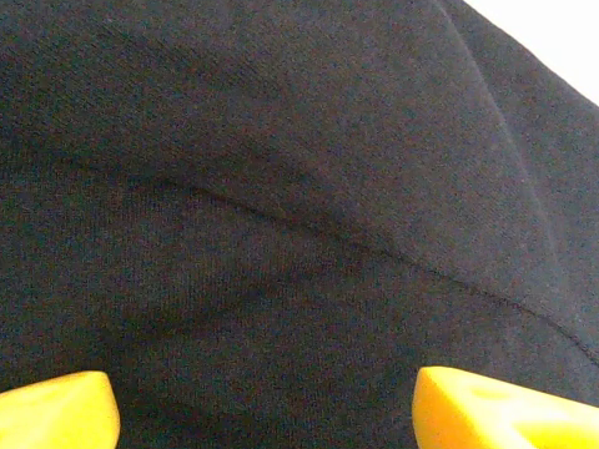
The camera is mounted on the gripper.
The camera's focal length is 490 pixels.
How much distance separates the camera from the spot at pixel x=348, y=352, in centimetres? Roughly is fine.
11 centimetres from the camera.

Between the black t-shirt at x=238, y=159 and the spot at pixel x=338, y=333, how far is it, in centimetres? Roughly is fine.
Close to 4 centimetres.

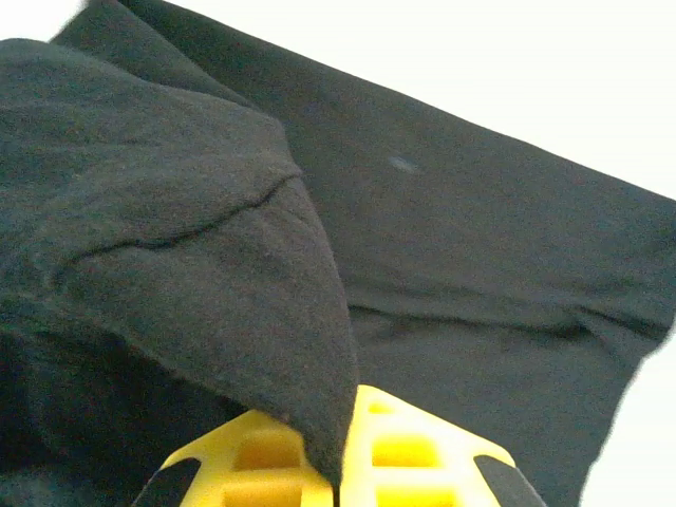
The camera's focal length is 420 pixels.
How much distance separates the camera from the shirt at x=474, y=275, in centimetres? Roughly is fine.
26 centimetres from the camera.

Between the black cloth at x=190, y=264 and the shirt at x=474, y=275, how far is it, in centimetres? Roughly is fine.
Close to 22 centimetres.

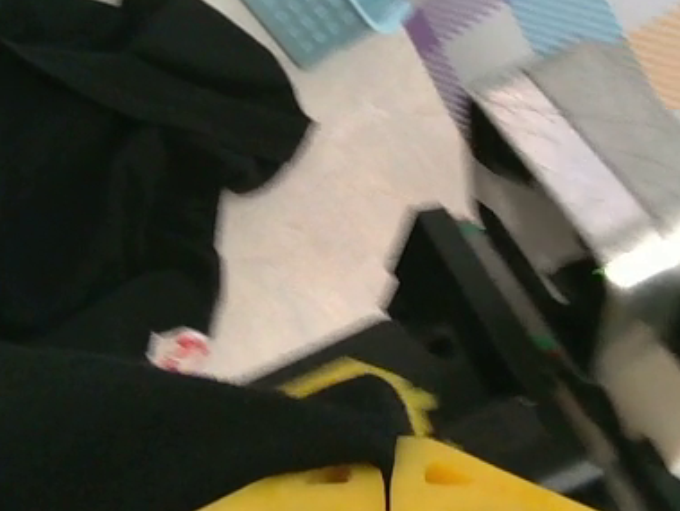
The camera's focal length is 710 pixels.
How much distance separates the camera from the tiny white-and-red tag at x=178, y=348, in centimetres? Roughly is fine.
38 centimetres from the camera.

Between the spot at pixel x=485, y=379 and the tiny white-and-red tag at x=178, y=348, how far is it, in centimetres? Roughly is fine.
Close to 26 centimetres.

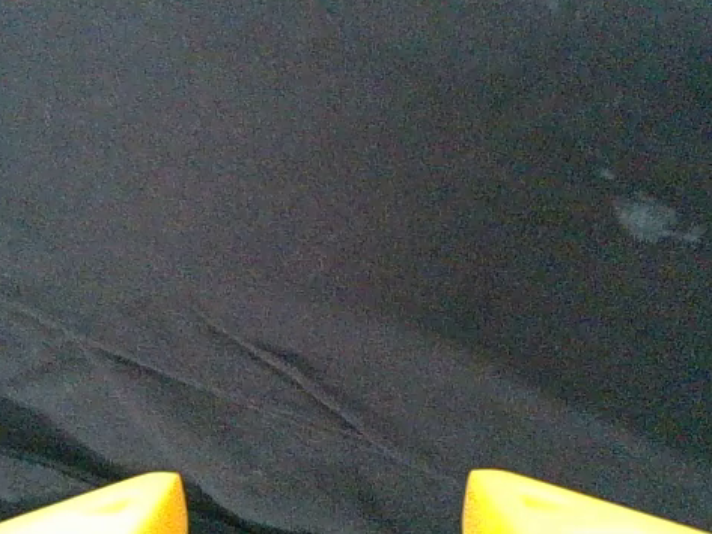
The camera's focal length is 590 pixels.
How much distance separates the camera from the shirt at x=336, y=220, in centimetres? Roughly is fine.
13 centimetres from the camera.

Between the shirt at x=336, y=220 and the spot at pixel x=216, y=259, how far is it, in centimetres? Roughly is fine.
Close to 3 centimetres.

